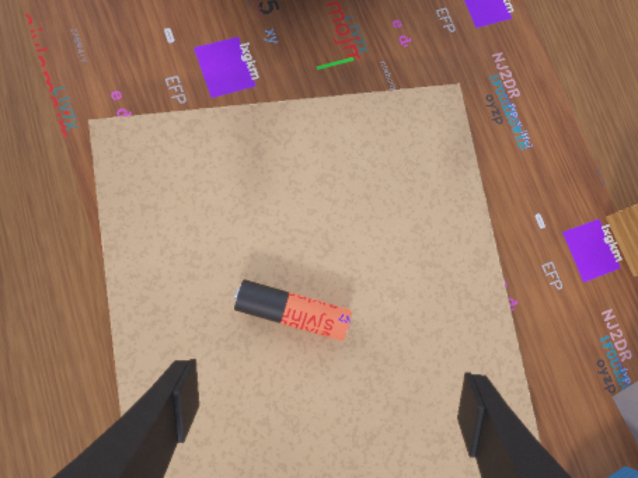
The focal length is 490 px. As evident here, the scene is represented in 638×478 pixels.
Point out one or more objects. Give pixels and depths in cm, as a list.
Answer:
- battery [292, 310]: 21.1 cm
- box [328, 236]: 23.4 cm

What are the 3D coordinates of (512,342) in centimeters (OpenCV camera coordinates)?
(9.3, 5.0, 23.3)

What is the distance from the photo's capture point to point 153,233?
0.23 meters

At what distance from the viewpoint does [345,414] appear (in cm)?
21.8

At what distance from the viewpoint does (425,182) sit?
245mm

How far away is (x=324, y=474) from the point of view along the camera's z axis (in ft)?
0.69

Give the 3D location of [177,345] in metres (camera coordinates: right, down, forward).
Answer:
(-0.062, 0.047, 0.217)

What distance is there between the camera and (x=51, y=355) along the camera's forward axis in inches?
9.07

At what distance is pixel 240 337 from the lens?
22.0 centimetres

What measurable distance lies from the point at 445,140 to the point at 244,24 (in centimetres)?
12.6

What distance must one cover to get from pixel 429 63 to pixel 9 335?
0.26 meters

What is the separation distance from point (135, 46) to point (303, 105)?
9.6cm

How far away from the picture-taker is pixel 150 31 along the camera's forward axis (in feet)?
0.88

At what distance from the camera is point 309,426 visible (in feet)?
0.71
